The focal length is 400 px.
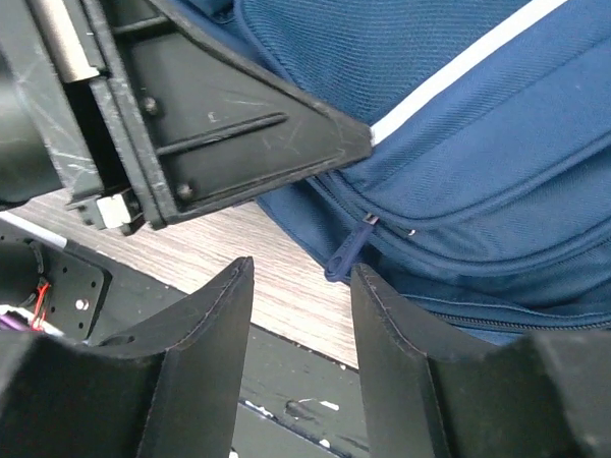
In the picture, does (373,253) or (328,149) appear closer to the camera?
(328,149)

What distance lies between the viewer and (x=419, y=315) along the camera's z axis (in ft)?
0.312

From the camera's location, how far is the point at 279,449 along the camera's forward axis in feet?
0.983

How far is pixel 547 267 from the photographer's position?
0.181 meters

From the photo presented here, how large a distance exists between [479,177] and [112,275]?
33.8cm

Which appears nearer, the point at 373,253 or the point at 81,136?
the point at 81,136

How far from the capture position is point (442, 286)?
0.191 m

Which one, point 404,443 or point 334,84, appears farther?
point 334,84

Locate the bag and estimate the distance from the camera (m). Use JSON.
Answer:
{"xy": [469, 103], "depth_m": 0.151}

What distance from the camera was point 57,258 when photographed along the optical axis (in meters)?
0.389

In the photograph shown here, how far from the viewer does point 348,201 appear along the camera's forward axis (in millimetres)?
181

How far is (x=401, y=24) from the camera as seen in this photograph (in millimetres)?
167

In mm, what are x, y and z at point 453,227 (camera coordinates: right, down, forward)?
(64, -1, 173)

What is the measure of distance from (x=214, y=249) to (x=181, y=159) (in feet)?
0.662

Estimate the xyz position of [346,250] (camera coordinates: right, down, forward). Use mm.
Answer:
(18, 10, 176)

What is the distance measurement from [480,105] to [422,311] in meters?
0.095

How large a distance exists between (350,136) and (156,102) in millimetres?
71

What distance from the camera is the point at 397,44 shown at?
167mm
